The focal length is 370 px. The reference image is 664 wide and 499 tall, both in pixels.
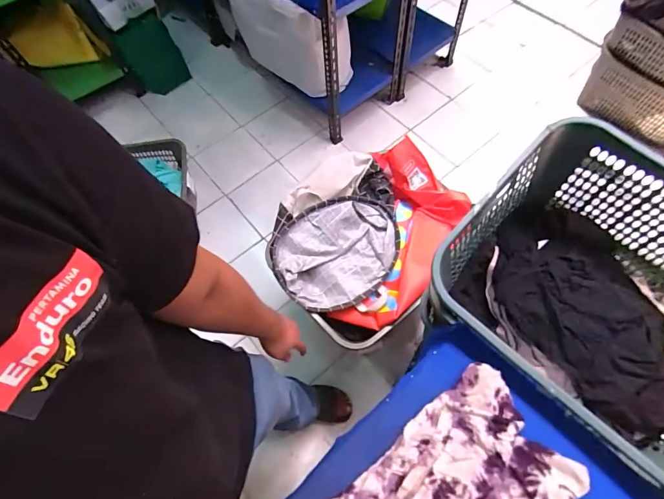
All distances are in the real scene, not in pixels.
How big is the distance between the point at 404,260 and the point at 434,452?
21.14 inches

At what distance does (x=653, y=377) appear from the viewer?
2.232 ft

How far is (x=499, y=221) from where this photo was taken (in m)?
0.815

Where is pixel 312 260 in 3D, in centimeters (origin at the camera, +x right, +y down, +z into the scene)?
(-5.6, 3.0, 105.5)

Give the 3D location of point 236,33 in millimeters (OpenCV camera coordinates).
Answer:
(-472, -1067, 1842)

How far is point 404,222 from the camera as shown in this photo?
1.089 m

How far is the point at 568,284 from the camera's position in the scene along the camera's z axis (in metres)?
0.750

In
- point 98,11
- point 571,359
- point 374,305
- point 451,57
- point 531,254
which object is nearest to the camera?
point 571,359

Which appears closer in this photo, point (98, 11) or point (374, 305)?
point (374, 305)

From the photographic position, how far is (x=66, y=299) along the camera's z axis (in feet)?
0.593

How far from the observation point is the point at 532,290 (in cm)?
76.2

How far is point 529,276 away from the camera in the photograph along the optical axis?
780 mm

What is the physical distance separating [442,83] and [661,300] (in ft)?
4.865

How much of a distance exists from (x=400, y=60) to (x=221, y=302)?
4.958ft

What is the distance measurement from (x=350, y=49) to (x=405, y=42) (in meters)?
0.225

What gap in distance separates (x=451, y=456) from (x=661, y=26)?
1549mm

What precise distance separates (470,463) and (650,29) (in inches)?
61.78

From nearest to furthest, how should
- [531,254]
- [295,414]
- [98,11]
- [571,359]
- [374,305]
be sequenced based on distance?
[571,359] < [531,254] < [374,305] < [295,414] < [98,11]

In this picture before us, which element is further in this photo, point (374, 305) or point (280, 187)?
point (280, 187)

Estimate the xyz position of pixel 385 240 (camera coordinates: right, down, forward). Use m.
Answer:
(0.152, -0.027, 1.058)

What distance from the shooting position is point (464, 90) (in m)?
1.820

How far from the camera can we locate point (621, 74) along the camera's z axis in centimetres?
147.2

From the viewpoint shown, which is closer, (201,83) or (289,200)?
(289,200)
